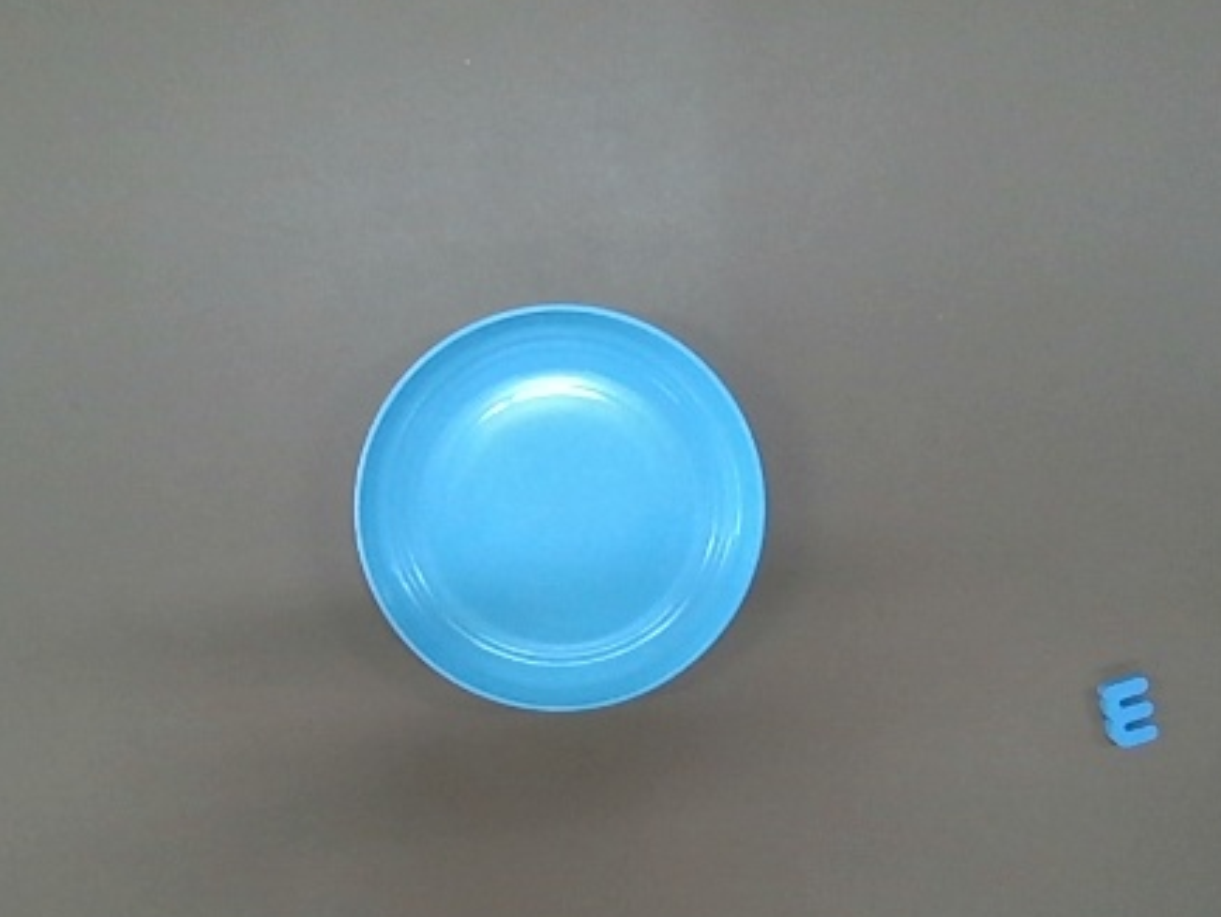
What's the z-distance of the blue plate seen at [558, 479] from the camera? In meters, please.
0.543

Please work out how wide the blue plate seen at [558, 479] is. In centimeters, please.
19.7

